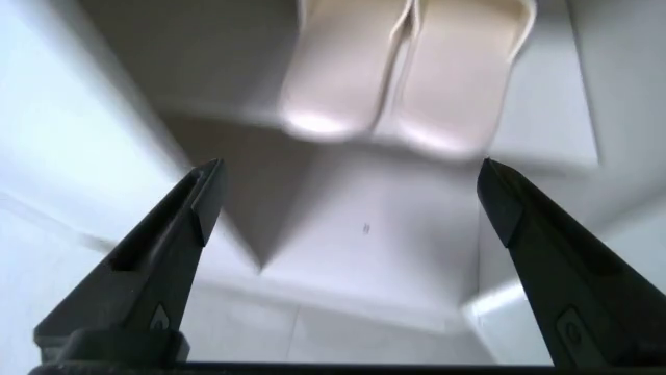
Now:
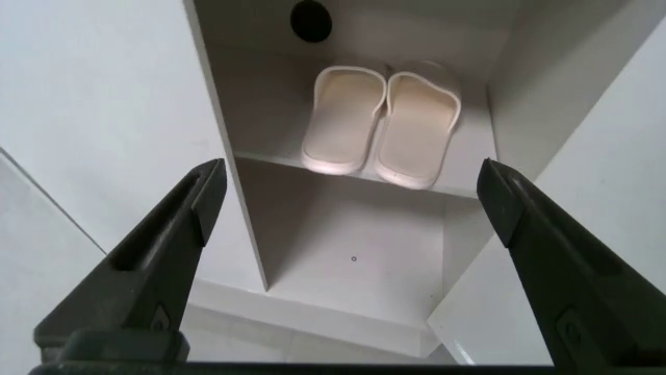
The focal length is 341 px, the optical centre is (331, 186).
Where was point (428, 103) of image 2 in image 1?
[478, 13]
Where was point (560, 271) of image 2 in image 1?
on the gripper
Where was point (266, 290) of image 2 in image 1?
[259, 270]
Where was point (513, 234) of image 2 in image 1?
on the gripper
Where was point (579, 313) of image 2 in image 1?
on the gripper
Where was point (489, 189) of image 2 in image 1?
on the gripper
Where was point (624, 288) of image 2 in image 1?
on the gripper
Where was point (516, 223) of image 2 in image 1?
on the gripper
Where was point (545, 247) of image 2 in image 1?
on the gripper
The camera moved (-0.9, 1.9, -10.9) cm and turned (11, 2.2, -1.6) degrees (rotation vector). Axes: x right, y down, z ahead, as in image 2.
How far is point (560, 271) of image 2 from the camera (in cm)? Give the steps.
In image 1: it moves with the camera, so can't triangulate
Depth by eye: about 8.2 cm
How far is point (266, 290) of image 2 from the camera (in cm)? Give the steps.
In image 1: (259, 270)
Lens distortion: small
With the camera's turn undone = (259, 270) rotated by (-11, -2.2, 1.6) degrees = (236, 343)
Shift in y = 343 - 290 = 53 px
Pixels from centre = 343 - 186 = 157 px
Depth = (focal length * move down - pixels from centre * move ahead) / shift = (341 * 1.9 - 157 * (-10.9)) / 53 = (647.9 - (-1711.3)) / 53 = 2359.2 / 53 = 44.5 cm
